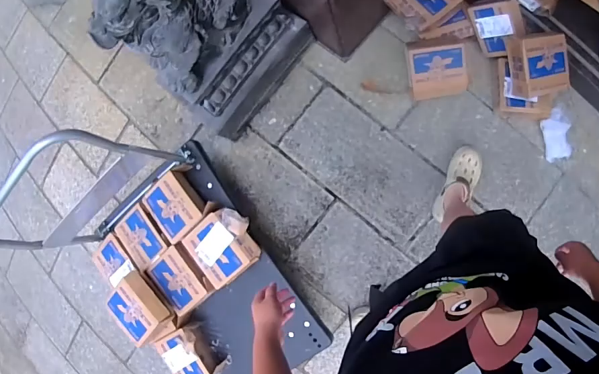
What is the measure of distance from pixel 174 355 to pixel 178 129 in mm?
890

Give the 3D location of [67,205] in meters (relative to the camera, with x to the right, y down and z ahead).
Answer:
(-1.178, 0.086, 1.856)

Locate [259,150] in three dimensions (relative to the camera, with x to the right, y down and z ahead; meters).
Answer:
(-0.156, -0.142, 1.592)

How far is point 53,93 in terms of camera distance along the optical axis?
1.880 meters

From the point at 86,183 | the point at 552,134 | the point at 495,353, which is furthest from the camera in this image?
the point at 86,183

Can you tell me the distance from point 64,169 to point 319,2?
1.492m

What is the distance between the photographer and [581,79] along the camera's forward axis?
1.272 metres

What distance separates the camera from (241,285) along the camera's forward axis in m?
1.407

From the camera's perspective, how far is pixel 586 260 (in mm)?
566

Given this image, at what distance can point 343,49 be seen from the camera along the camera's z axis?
1467mm

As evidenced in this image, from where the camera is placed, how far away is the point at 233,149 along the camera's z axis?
160.4 cm

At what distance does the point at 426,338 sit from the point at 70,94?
2063 mm

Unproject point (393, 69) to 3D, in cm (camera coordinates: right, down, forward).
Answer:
(34.7, -44.8, 149.7)

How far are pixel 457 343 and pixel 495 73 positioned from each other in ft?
4.360

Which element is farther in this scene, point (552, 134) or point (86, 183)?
point (86, 183)

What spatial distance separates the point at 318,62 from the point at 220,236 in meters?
0.754

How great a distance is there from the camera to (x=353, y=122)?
5.028 feet

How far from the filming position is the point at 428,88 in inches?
54.01

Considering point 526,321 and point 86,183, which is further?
point 86,183

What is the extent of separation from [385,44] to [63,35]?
1.684m

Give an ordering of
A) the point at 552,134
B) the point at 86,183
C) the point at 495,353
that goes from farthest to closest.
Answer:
the point at 86,183 → the point at 552,134 → the point at 495,353

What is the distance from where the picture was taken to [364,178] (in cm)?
151.0
